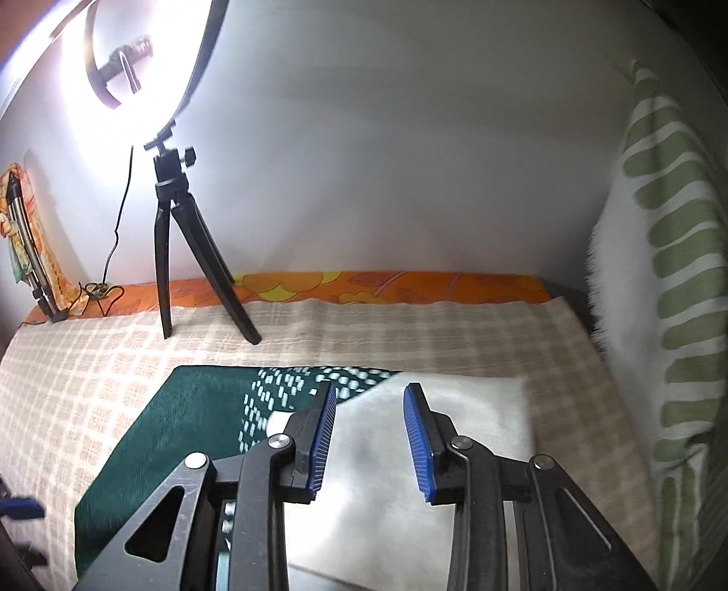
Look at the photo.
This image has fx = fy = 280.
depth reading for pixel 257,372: 7.9 inches
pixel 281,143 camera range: 9.8 inches
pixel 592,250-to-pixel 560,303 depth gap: 2.9 inches
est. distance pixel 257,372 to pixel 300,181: 8.1 inches
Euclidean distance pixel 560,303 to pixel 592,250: 4.0 inches
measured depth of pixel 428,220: 12.4 inches
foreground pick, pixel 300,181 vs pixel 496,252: pixel 300,181
